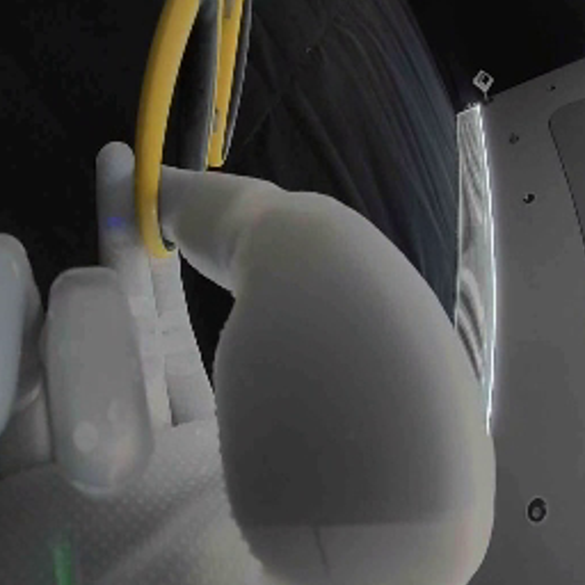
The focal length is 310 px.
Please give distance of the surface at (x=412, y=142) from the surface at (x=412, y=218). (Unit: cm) 33.8 cm
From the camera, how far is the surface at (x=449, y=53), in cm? 209.0 cm
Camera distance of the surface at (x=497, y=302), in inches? 60.1 in
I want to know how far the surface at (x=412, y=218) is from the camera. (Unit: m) 1.255 m
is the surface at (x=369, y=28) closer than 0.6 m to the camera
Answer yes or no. No
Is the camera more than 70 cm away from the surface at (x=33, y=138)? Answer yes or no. No
